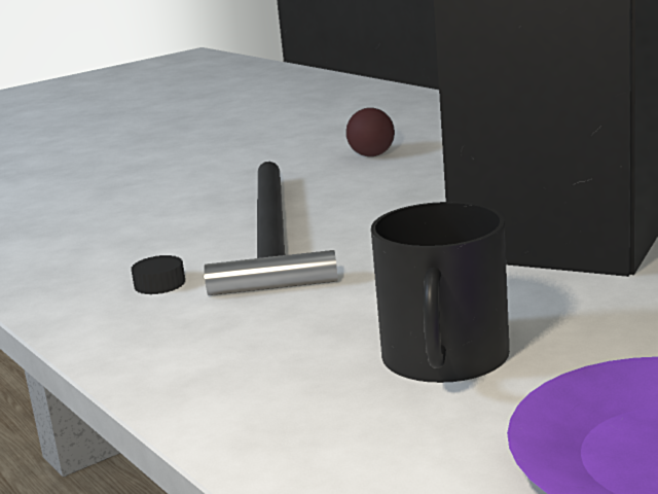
**Compute the depth of the mug seen at (x=443, y=286) in camera coordinates.**
71.1 centimeters

**Depth reading at the point at (x=464, y=362)?**
73.1 centimeters

**Work out how far the hammer seen at (x=270, y=250) is from the ball seen at (x=370, y=132).**
34.1 centimeters

**distance from camera to the ball seen at (x=370, y=132)?**
123.2 centimeters

**The cap seen at (x=158, y=274) is how far from the camera?**
92.6 centimeters

